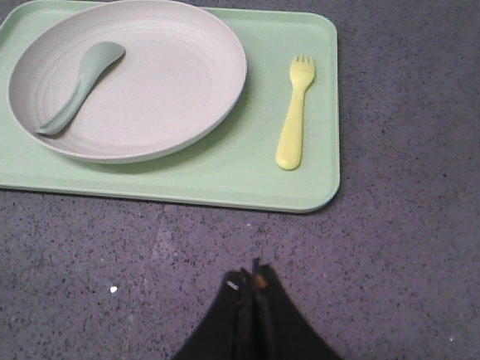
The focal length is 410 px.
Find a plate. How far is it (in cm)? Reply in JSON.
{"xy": [176, 83], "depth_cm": 42.2}
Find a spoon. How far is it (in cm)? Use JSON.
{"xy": [104, 53], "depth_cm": 42.5}
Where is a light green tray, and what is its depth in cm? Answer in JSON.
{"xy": [230, 169], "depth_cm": 36.0}
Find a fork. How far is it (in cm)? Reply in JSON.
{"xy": [303, 66], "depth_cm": 42.2}
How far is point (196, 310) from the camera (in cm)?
29.2
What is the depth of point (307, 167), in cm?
35.9
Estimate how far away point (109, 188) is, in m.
0.348
